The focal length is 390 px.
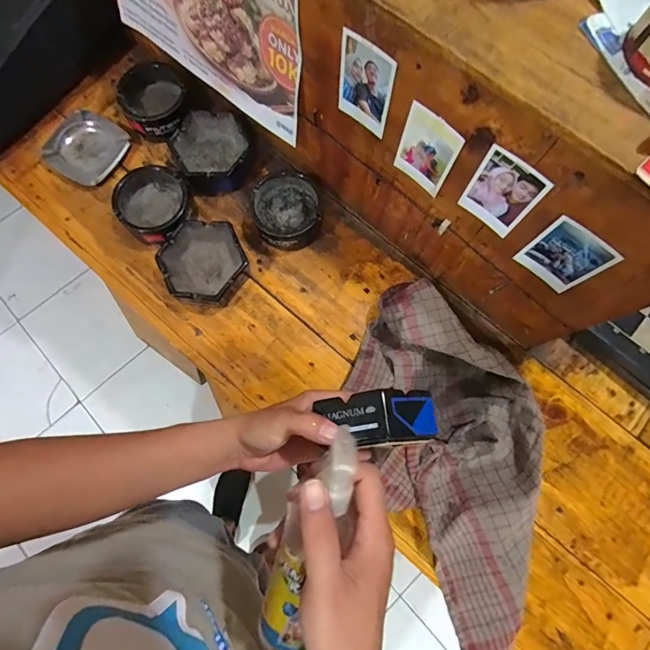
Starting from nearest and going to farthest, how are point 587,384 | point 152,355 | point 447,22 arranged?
point 447,22 → point 587,384 → point 152,355

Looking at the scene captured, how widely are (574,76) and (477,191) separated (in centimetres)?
11.2

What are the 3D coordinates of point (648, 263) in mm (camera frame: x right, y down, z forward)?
(261, -49, 317)

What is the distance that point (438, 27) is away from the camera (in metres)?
0.300

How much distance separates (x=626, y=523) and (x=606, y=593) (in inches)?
3.45

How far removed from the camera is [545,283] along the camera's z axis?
16.17 inches

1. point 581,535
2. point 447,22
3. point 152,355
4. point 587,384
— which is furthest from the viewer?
point 152,355

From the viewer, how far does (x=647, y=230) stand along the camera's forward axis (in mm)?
296

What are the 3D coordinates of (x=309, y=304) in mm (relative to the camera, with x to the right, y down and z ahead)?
(-22, -29, 560)

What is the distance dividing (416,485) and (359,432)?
0.711 ft

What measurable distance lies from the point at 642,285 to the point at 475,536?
323 millimetres

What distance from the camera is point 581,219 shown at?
326mm

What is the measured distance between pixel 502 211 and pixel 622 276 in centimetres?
11.6

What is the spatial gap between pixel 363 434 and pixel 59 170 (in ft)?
2.025

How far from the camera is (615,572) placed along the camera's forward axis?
0.482 m

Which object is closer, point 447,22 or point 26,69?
point 447,22

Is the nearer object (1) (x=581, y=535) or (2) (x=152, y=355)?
(1) (x=581, y=535)

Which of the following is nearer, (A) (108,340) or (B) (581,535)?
(B) (581,535)

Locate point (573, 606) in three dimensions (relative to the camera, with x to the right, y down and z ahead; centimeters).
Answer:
(30.1, 34.1, 47.5)

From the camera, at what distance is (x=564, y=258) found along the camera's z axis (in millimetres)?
371

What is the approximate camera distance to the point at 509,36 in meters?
0.301

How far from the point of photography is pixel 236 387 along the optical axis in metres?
0.537

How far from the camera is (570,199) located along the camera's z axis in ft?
1.045
